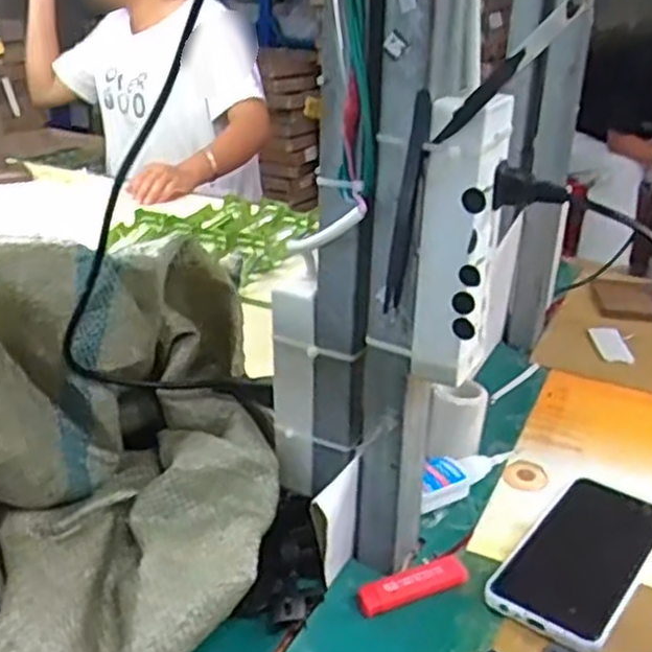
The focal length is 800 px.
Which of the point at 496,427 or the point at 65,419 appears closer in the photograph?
the point at 65,419

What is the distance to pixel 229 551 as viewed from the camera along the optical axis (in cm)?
49.2

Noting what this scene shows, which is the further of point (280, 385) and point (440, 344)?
point (280, 385)

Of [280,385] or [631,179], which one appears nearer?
[280,385]

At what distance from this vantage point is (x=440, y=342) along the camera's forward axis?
1.504 feet

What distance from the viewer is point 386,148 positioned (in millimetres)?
430

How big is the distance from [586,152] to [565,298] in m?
1.843

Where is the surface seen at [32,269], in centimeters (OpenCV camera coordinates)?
(-17.8, -3.5, 48.9)

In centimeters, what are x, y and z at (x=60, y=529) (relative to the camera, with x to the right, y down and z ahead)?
(-16.4, 12.5, 49.8)

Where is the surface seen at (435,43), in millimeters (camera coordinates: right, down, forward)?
(55, -143, 403)

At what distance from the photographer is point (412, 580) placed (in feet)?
1.736

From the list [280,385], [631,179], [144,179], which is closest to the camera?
[280,385]

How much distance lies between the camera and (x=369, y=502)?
531 mm

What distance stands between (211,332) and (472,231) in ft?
0.856

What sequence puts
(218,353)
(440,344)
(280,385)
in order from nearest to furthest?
(440,344)
(280,385)
(218,353)

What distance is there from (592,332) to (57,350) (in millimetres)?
584

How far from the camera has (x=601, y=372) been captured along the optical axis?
84.5cm

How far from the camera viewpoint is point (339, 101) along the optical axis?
0.433 meters

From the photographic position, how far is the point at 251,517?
1.664ft

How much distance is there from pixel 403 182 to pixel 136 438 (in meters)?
0.287

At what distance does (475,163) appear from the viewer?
41.1cm

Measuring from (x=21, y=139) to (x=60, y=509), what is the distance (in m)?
1.599
